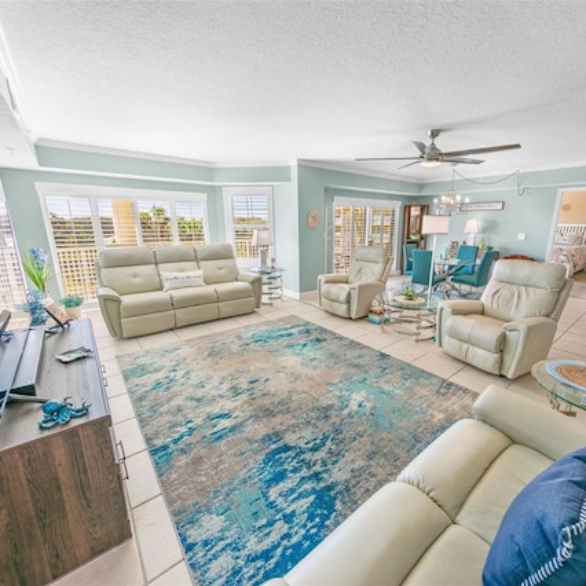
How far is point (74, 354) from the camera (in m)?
1.77
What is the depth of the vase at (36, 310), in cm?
227.9
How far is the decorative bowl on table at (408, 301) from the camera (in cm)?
361.3
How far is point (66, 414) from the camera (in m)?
1.21
